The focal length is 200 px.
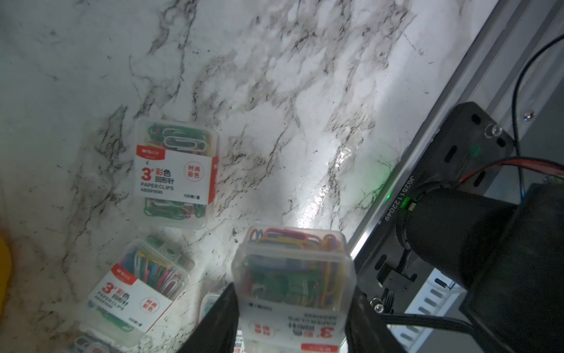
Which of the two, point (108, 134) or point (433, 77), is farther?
point (433, 77)

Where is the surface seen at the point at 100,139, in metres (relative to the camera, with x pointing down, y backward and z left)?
(-0.027, -0.142, 0.136)

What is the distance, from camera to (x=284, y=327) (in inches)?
3.15

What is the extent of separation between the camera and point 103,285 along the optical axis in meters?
0.138

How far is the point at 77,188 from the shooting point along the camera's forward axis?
0.478 ft

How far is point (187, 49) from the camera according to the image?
0.455 feet

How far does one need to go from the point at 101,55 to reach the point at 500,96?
12.54 inches

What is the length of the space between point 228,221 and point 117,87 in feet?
0.393

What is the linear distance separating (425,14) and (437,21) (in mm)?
12

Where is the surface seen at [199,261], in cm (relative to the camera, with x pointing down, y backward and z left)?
(6.5, -16.9, 7.7)

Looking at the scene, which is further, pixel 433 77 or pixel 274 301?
pixel 433 77

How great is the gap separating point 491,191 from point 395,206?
0.098 meters

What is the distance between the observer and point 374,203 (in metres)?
0.180

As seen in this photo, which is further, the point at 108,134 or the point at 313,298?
the point at 108,134

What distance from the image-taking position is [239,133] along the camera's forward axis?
0.154m

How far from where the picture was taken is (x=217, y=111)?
149mm

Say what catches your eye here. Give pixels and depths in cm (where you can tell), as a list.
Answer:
- laid-out boxes (175,174): 13.2 cm
- table (275,77): 15.0 cm
- clear paper clip box (293,268)

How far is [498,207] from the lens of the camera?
4.74 inches
